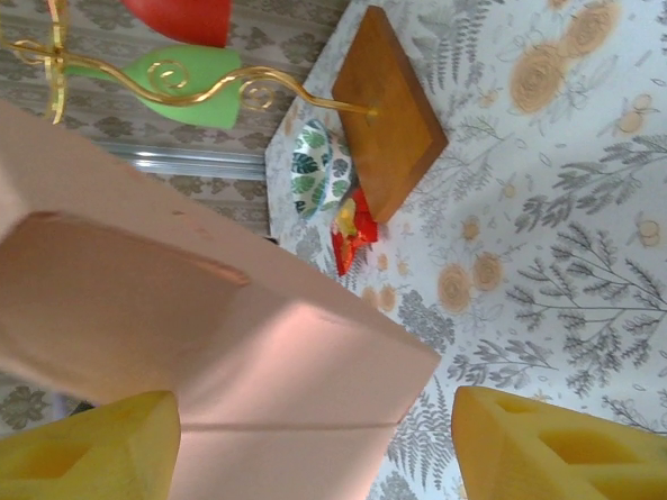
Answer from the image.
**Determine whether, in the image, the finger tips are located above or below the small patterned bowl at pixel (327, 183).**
The finger tips appear below the small patterned bowl at pixel (327, 183) in the image.

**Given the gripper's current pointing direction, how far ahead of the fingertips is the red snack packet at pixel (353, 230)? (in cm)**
38.2 cm along the approach axis.

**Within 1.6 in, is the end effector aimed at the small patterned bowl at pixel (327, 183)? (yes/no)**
no

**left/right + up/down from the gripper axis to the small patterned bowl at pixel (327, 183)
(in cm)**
It's 2.2 cm right and 7.8 cm down in the gripper's frame.

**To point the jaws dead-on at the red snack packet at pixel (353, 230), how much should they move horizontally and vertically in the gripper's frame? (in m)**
The sideways and vertical offset from the gripper's axis to the red snack packet at pixel (353, 230) is 0.050 m right and 0.125 m down.

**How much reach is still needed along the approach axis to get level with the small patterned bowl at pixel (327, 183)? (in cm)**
Estimated 40.6 cm.

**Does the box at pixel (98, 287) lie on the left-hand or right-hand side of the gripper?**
For the box at pixel (98, 287), it's left.

